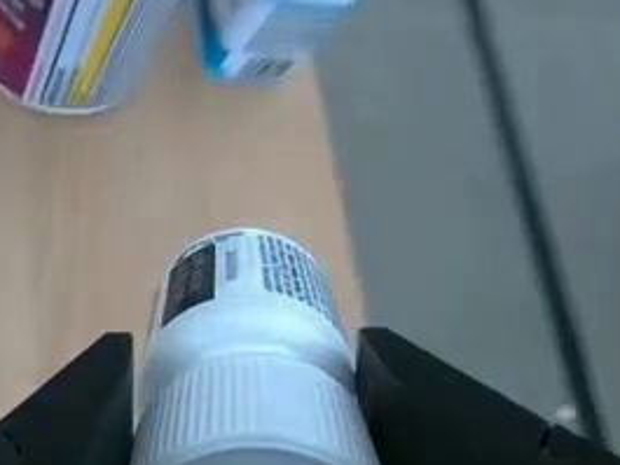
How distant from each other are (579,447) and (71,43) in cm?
18.1

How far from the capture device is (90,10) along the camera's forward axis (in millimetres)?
198

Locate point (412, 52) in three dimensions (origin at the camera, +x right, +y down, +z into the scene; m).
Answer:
(0.224, -0.413, 1.805)

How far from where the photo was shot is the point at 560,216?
1.856 metres

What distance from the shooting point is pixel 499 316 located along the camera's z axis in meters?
1.673

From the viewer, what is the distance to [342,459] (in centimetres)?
8.3

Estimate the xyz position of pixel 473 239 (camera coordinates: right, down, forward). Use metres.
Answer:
(0.336, 0.015, 1.710)

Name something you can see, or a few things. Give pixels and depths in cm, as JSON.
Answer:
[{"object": "small white bottle", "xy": [239, 400], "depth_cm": 8.6}]

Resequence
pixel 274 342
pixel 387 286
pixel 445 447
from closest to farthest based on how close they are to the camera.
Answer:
pixel 445 447, pixel 274 342, pixel 387 286

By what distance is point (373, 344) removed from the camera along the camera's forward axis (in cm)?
10.2

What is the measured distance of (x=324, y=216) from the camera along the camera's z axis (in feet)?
0.948

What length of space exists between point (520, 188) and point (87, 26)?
1.701 m

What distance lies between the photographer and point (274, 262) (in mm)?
119

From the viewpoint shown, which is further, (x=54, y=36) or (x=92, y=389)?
(x=54, y=36)

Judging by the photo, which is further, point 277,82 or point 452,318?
point 452,318

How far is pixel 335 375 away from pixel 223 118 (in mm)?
193

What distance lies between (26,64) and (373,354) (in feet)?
0.550

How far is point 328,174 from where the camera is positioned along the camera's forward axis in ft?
0.974
